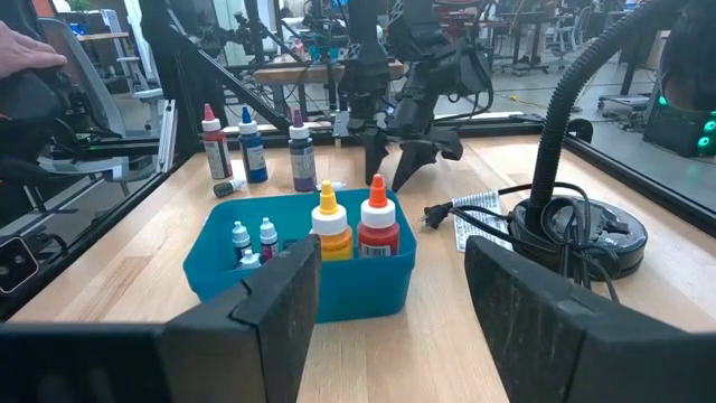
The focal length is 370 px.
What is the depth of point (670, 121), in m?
2.880
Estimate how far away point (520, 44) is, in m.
4.202
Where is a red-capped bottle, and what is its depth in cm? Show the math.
Position in the image: (378, 227)
Edges: (379, 174), (379, 256)
Size in the image = 256 - 174 = 82 px
Real size ≈ 6.4 cm
Distance = focal length × real size / size in the image = 370 × 6.4 / 82 = 28.9 cm
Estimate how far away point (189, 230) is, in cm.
46.0
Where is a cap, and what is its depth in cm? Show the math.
Position in the image: (329, 217)
Edges: (330, 181), (330, 235)
Size in the image = 235 - 181 = 54 px
Real size ≈ 4.0 cm
Distance = focal length × real size / size in the image = 370 × 4.0 / 54 = 27.4 cm
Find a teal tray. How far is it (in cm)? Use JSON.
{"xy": [364, 283], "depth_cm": 27.9}
